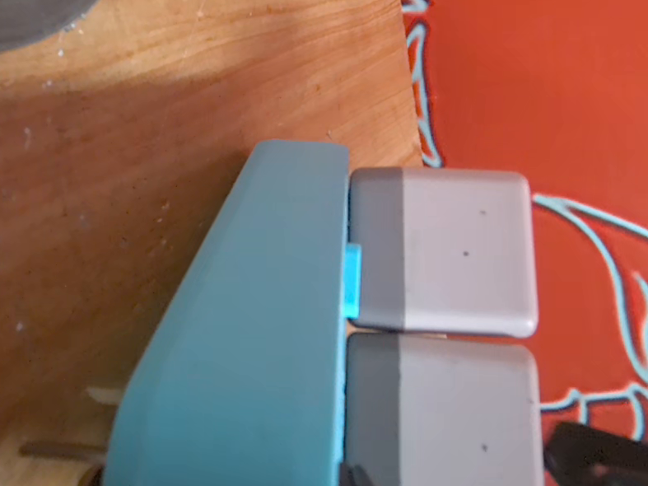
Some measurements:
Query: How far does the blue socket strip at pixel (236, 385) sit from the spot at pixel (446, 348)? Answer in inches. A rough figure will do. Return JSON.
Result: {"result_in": 4}
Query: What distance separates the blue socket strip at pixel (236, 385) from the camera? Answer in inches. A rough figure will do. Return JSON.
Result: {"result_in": 3}
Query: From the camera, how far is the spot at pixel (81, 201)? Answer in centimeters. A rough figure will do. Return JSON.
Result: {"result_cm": 11}
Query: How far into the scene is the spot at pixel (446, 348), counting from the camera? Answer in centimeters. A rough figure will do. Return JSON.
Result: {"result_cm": 16}
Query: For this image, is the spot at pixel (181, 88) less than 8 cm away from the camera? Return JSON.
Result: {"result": false}
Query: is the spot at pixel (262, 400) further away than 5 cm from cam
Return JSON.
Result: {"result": true}
